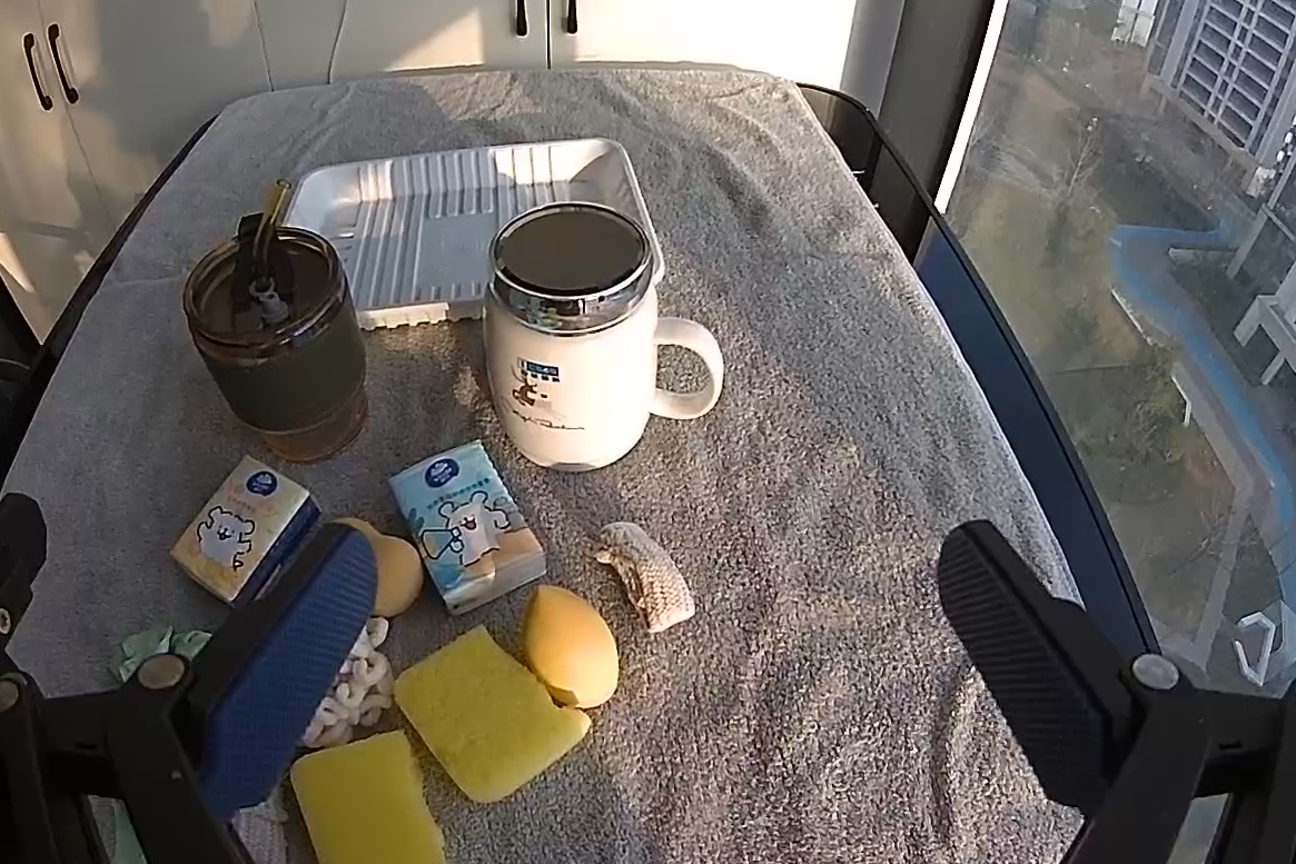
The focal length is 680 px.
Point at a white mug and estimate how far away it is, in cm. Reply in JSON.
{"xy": [575, 330], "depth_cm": 29.9}
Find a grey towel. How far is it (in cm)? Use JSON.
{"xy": [798, 777], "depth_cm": 24.8}
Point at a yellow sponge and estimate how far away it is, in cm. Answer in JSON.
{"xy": [471, 702], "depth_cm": 24.7}
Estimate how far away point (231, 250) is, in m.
0.32
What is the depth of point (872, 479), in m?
0.37
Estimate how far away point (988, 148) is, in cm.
93.9
